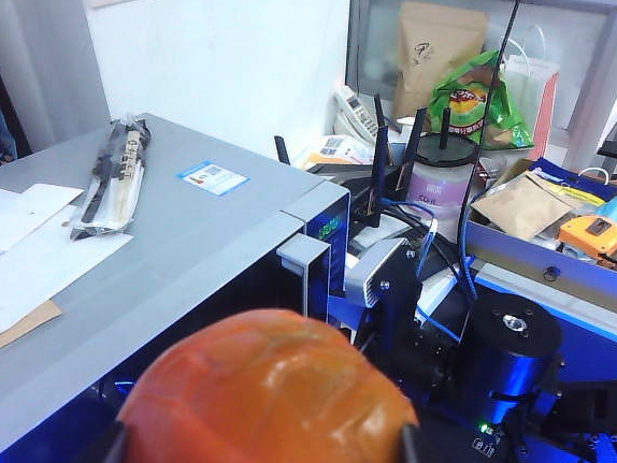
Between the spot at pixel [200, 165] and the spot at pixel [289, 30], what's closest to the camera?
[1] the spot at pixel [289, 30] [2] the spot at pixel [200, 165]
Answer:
[2] the spot at pixel [200, 165]
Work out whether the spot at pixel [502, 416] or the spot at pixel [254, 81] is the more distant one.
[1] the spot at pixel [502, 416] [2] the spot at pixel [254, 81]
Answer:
[2] the spot at pixel [254, 81]
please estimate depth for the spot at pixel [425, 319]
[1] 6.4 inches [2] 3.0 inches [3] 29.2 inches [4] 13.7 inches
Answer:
[3] 29.2 inches
